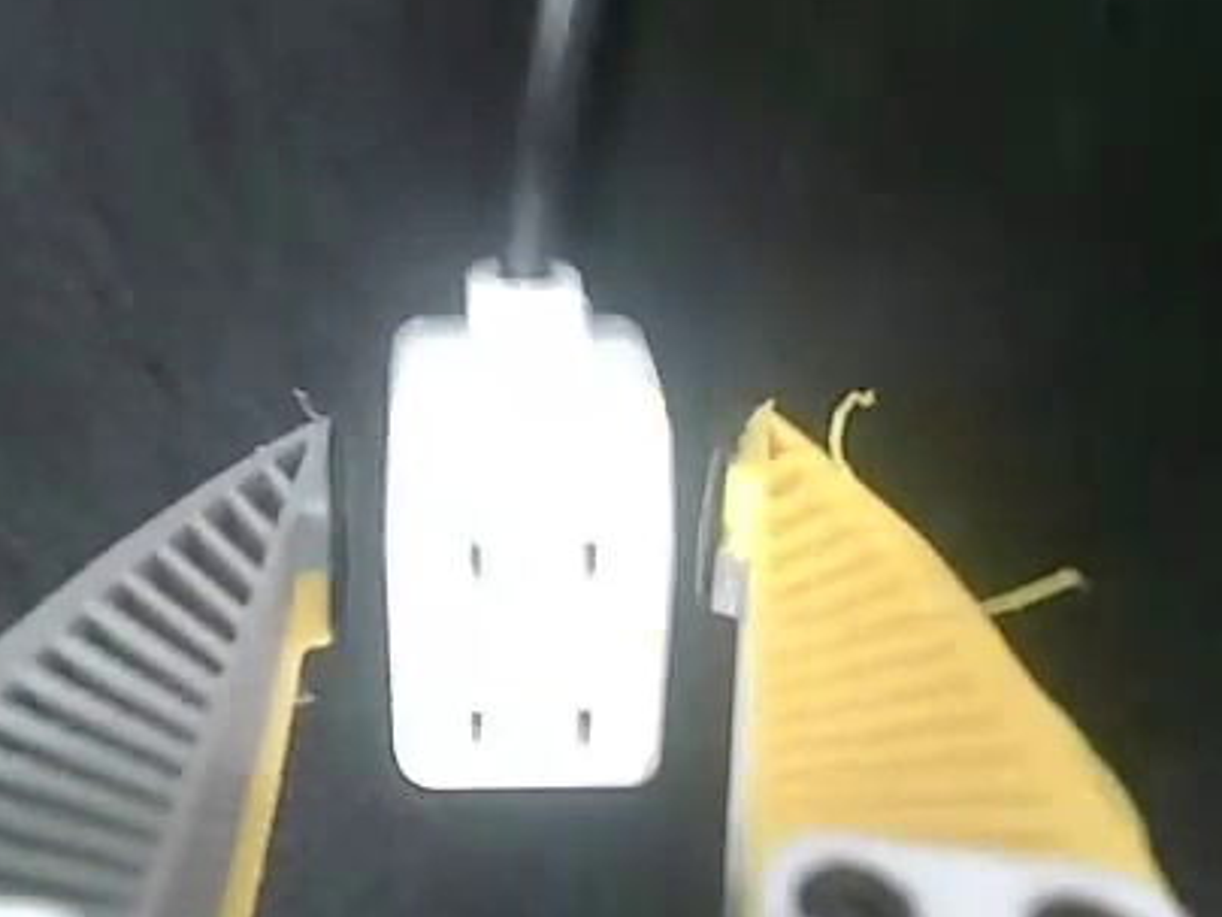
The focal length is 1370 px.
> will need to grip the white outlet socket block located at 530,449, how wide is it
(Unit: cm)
2.7 centimetres
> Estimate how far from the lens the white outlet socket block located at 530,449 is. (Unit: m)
0.130 metres
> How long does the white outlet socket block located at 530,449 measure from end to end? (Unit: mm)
51 millimetres
